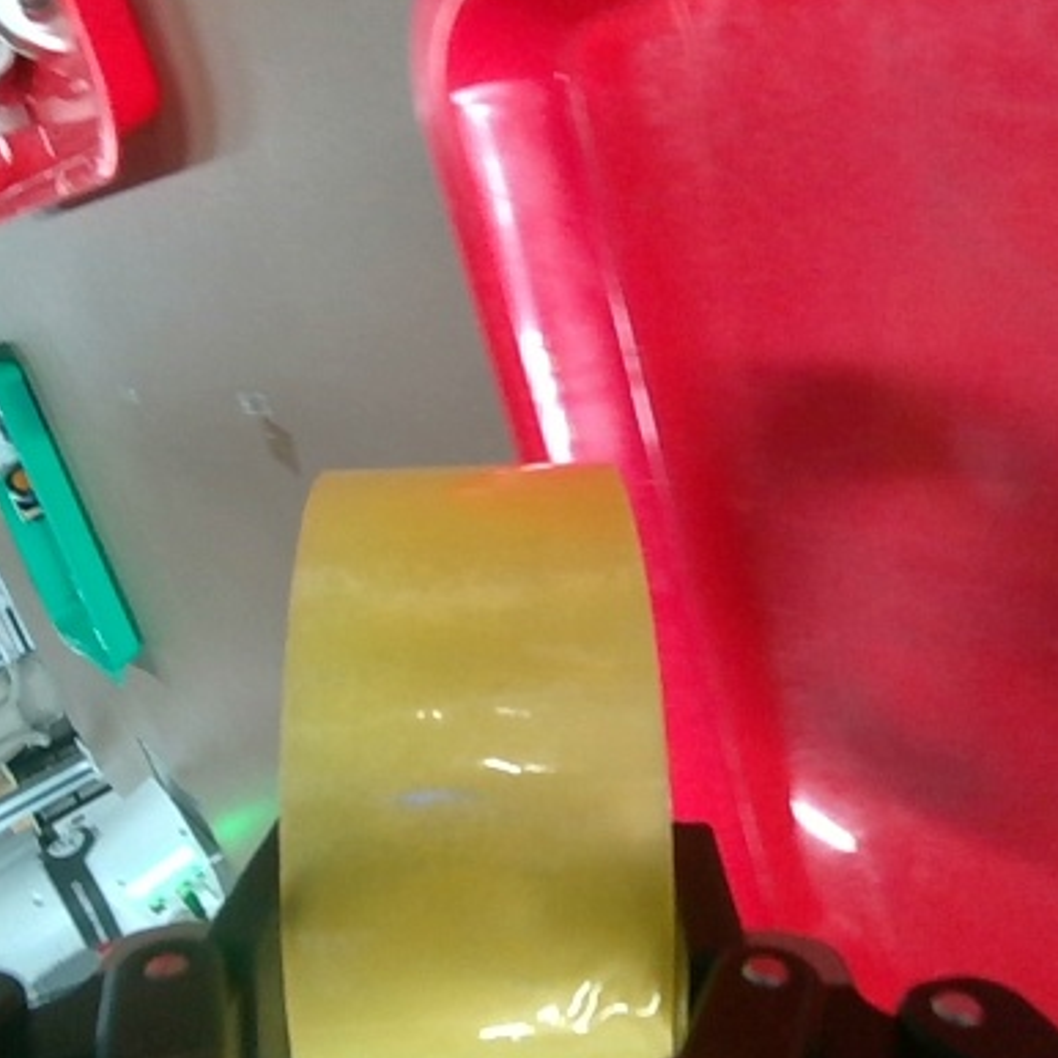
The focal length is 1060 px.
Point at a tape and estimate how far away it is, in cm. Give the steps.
Location: (472, 733)
Edges: (283, 805), (667, 805)
Size in the image = 667 - 283 = 384 px
Real size: about 4.8 cm
Depth = focal length * real size / size in the image = 1060 * 4.8 / 384 = 13.2 cm
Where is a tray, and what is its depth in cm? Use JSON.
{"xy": [1004, 382], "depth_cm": 20.1}
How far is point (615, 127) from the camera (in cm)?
25.1
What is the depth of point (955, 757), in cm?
25.2
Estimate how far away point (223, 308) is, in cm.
49.2
